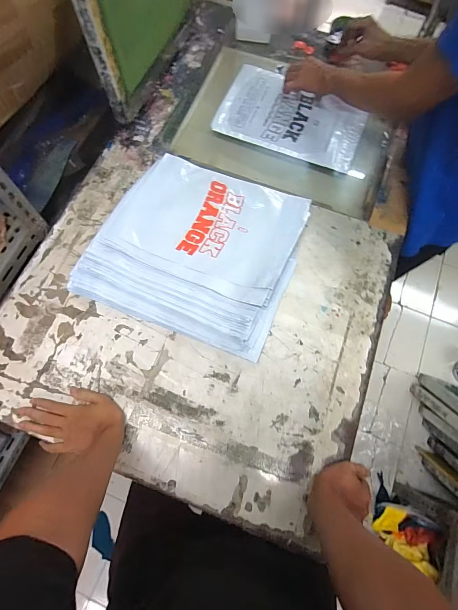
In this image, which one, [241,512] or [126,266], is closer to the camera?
[241,512]

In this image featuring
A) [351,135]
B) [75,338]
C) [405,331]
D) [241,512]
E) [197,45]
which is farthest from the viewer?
[405,331]

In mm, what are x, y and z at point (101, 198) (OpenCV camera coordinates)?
(-286, -240, 727)

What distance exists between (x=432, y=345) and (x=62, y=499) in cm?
157.9

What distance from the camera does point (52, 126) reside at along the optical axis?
93.7 centimetres

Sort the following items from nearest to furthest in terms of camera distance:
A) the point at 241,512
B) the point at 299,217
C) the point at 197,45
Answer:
the point at 241,512 < the point at 299,217 < the point at 197,45

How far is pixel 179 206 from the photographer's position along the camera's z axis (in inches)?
27.82

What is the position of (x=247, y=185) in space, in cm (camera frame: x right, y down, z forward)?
(4.1, -27.1, 73.7)

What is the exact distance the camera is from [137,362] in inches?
24.01

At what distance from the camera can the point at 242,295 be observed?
0.627 m

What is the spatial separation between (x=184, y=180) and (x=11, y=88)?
1.213 feet

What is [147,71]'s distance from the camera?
0.780m

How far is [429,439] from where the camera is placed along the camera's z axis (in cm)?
130.3

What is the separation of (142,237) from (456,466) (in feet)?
4.245

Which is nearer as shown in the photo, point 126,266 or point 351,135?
point 126,266

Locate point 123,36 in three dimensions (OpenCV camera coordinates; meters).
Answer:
(-0.212, -0.538, 0.648)

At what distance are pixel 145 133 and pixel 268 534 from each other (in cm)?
87.8

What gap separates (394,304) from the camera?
1.558 metres

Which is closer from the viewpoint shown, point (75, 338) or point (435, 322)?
point (75, 338)

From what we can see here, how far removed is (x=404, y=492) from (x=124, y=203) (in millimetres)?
1382

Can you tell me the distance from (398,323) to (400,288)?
19.6 centimetres

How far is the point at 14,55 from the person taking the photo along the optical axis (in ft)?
1.948

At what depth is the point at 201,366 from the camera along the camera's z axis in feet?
1.996
